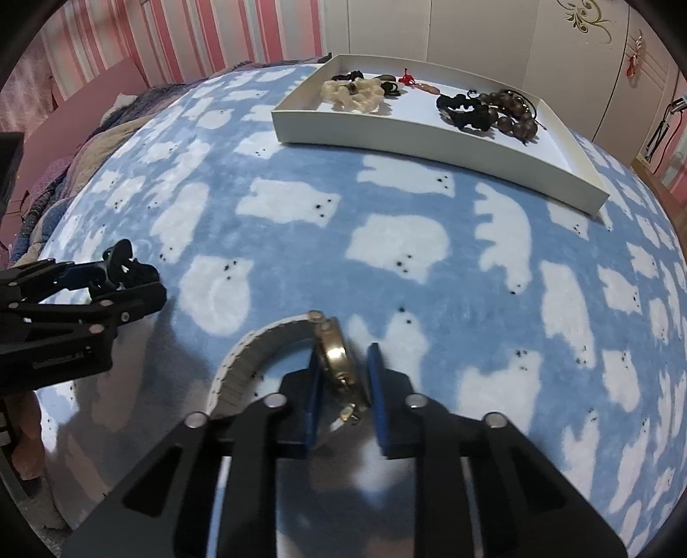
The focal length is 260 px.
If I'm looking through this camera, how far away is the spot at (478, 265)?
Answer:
Roughly 15.1 centimetres from the viewpoint.
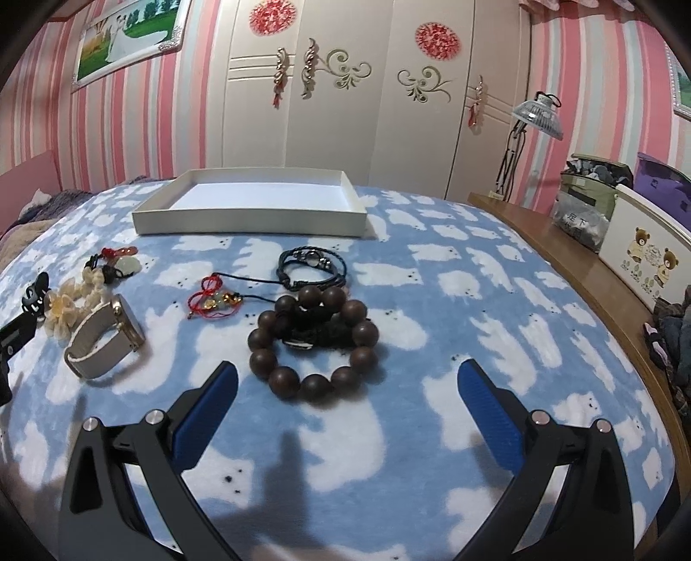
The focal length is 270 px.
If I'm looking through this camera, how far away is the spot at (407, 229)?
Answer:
Roughly 39.2 centimetres from the viewpoint.
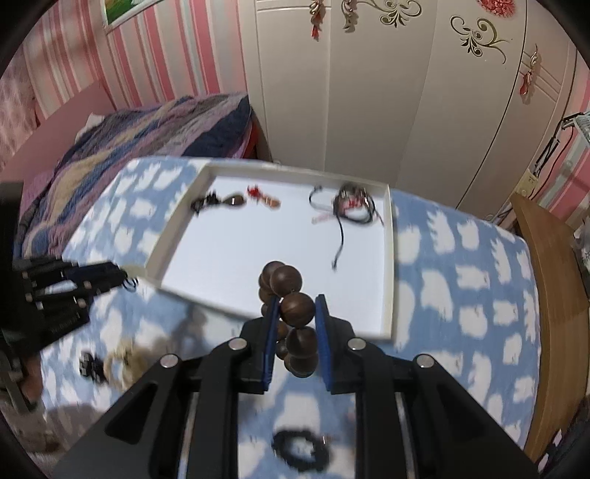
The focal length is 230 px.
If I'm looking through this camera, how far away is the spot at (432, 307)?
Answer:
Roughly 26.4 centimetres from the viewpoint.
